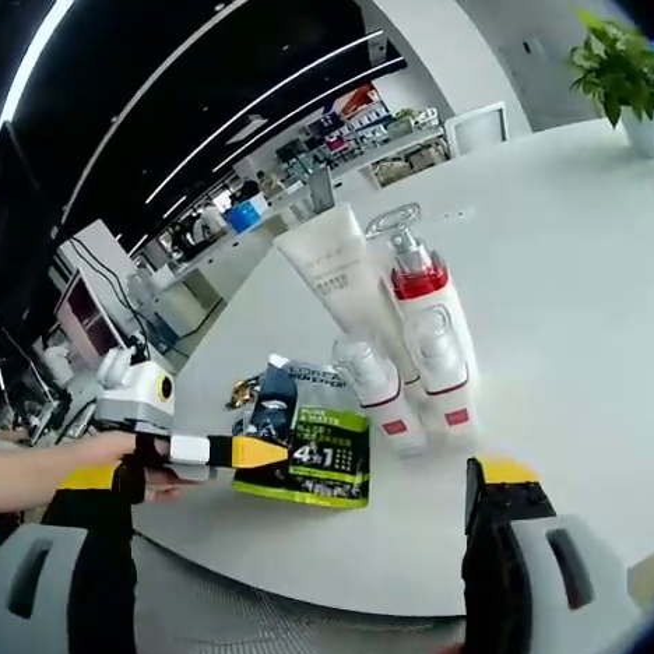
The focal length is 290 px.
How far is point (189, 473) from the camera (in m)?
0.22
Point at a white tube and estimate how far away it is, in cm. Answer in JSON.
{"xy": [324, 250], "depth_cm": 19.0}
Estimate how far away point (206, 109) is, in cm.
302.9
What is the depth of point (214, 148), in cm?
440.4
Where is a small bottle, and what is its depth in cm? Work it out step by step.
Location: (375, 378)
Edges: (362, 407), (402, 381)
Size in pixels = sqrt((402 - 362)**2 + (407 - 381)**2) = 48 px
Actual size ~ 3.0 cm
Distance = focal length * actual size / size in pixels = 290 * 3.0 / 48 = 18.1 cm
